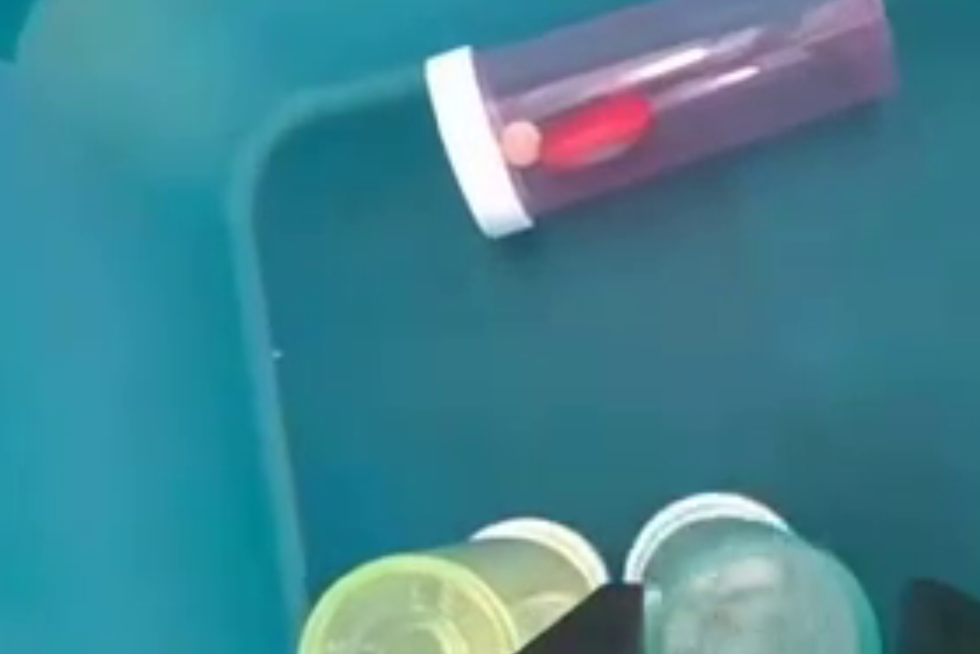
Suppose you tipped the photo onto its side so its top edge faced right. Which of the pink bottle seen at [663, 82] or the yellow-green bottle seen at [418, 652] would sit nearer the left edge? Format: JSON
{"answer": "the yellow-green bottle"}
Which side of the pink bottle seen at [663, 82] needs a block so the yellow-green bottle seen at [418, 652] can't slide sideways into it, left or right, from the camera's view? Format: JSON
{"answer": "left"}
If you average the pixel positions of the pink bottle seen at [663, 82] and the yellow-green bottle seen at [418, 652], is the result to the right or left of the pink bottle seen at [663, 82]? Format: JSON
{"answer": "left"}
